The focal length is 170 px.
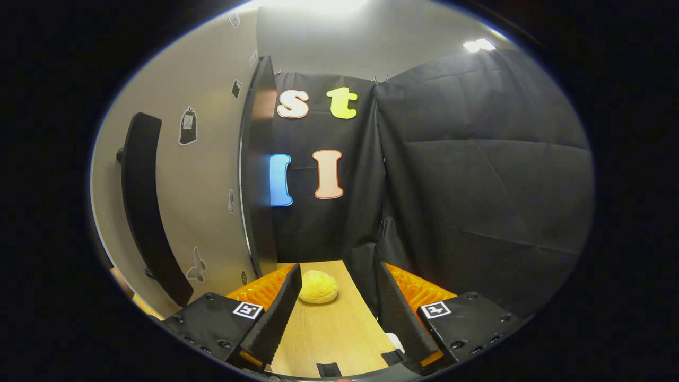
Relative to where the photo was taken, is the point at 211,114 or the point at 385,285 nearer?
the point at 385,285

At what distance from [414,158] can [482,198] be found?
1.222ft

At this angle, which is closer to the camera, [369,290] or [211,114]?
[211,114]

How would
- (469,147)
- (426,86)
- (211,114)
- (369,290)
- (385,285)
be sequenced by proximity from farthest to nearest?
(369,290) > (426,86) > (469,147) > (211,114) > (385,285)

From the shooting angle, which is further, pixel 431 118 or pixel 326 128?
pixel 326 128

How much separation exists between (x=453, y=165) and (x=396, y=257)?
0.636 meters

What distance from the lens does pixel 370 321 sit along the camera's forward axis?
1.283 ft

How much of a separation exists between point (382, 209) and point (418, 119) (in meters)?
0.601

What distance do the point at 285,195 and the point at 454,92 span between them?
3.360 ft

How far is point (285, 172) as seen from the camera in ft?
2.880

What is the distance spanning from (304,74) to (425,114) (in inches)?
33.12

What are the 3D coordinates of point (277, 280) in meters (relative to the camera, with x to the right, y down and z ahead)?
(-0.048, 0.074, 0.108)

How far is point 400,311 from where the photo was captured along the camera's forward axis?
0.241 ft

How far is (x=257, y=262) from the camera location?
361 mm

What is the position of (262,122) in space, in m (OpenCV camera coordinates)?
(-0.234, -0.244, 0.428)

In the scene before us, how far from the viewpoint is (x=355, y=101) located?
37.28 inches

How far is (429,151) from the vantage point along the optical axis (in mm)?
632

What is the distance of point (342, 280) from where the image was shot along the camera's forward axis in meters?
0.666

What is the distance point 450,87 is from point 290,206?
1069 millimetres

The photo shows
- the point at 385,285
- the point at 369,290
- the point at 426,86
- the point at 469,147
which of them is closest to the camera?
the point at 385,285

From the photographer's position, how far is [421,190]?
68.8 centimetres

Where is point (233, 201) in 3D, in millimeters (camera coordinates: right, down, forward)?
(-215, 15, 291)

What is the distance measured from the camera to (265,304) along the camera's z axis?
0.244 feet
